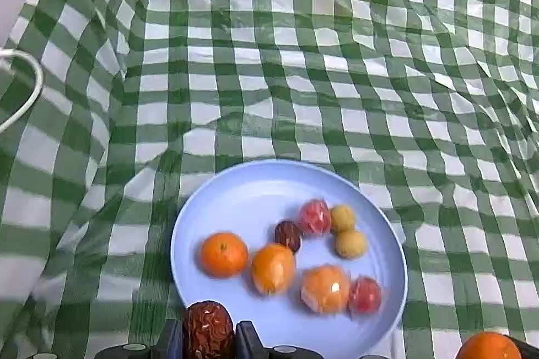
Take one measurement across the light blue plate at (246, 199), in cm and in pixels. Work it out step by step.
True size: about 20.0 cm
Opposite edges: (185, 203), (402, 310)
Size in pixels = sqrt((402 - 185)^2 + (310 - 203)^2) = 242 px
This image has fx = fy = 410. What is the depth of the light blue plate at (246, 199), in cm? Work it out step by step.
Distance = focal length * true size / size in pixels = 410 * 20.0 / 242 = 33.9 cm
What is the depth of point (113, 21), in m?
0.451
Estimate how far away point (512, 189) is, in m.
0.409
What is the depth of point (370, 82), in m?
0.496
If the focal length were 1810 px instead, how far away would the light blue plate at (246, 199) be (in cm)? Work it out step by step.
Distance = focal length * true size / size in pixels = 1810 * 20.0 / 242 = 149.6 cm
